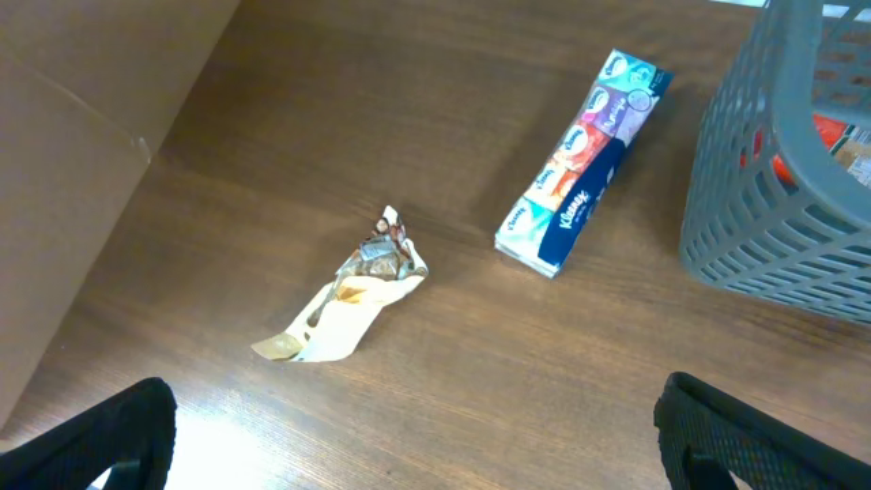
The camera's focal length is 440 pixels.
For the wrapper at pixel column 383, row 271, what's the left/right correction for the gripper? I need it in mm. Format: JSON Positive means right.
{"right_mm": -55}
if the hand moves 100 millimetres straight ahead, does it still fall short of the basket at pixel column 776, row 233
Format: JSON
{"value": true}
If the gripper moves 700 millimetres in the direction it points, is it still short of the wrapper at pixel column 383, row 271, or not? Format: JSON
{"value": false}
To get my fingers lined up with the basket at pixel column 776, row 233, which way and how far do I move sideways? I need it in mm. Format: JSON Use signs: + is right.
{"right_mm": 221}
